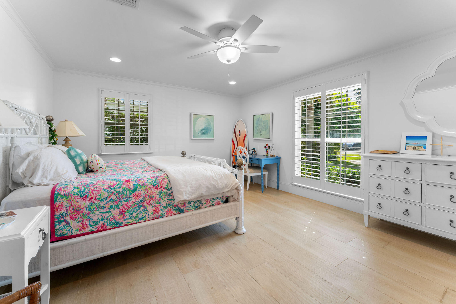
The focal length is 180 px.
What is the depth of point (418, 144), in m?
2.322
